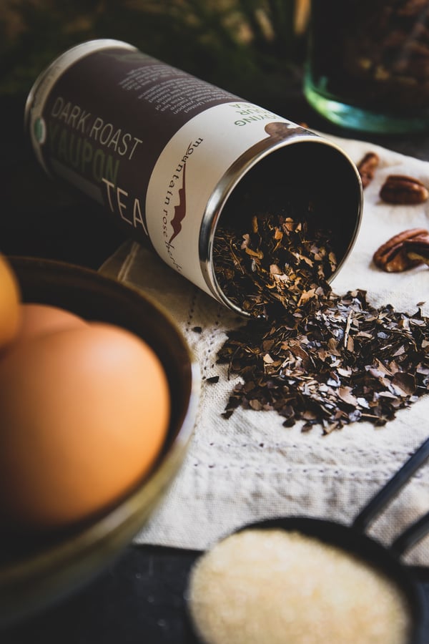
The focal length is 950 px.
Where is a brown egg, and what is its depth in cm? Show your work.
Location: (45, 320)
Endpoints: (20, 323), (82, 318)
Size in pixels = √((82 − 20)² + (323 − 318)²) = 62 px
True size ≈ 2.0 cm
Depth = focal length × true size / size in pixels = 950 × 2.0 / 62 = 30.6 cm
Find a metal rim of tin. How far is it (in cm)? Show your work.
Location: (229, 188)
Endpoints: (200, 254), (340, 148)
Size in pixels = √((340 − 200)² + (254 − 148)²) = 176 px
True size ≈ 7.1 cm
Depth = focal length × true size / size in pixels = 950 × 7.1 / 176 = 38.3 cm
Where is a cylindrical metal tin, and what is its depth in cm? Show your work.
Location: (174, 151)
Endpoints: (28, 99), (360, 220)
Size in pixels = √((360 − 28)² + (220 − 99)²) = 353 px
True size ≈ 15.6 cm
Depth = focal length × true size / size in pixels = 950 × 15.6 / 353 = 42.0 cm
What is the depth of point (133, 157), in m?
0.413
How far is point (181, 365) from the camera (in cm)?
31.0
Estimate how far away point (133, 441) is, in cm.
28.5
